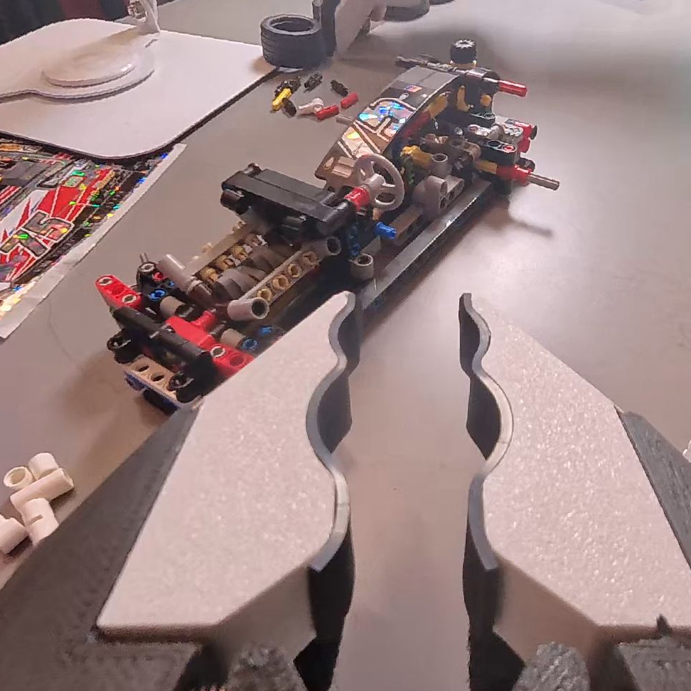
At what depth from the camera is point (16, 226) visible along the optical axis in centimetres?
31.7

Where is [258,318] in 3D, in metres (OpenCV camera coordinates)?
(-0.028, -0.010, 0.205)

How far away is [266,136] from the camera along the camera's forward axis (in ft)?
1.173

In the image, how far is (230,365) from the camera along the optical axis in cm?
20.2

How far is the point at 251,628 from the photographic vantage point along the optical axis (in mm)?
66

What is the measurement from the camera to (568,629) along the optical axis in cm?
6.2

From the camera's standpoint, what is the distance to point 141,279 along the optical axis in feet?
0.773

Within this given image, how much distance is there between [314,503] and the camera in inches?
3.11

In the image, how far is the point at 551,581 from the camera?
6.5 cm

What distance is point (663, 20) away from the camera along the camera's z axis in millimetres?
422

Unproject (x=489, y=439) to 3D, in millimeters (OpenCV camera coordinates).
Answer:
(28, 17, 104)
